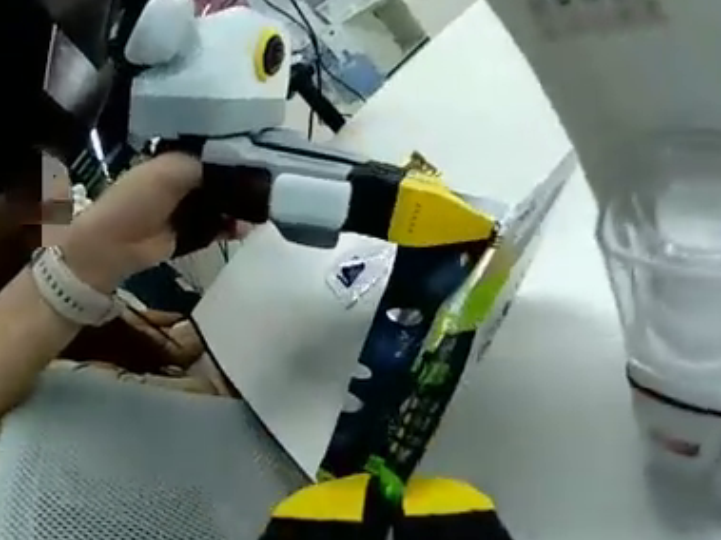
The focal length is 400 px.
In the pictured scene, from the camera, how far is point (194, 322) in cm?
47.4

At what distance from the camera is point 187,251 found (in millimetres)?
221

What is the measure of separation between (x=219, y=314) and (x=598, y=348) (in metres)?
0.385

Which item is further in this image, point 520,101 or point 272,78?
point 520,101

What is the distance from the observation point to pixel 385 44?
10.808 ft

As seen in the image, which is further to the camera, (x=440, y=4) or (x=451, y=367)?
(x=440, y=4)

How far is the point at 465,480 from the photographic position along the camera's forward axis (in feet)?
0.485

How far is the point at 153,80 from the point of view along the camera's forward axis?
147 mm

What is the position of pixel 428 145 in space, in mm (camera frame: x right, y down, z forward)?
(64, -120, 365)

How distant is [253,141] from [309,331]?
5.96 inches

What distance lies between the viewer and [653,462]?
0.332 ft

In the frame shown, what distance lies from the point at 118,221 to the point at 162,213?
2.4cm

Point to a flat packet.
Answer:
[436,339]

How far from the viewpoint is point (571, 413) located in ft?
0.448

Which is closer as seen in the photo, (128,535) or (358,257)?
(128,535)

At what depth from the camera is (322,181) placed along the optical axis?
0.502 ft

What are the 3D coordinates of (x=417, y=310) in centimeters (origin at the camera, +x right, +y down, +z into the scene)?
(2.3, 1.7, 16.3)

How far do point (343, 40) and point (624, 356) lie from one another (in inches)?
146.69
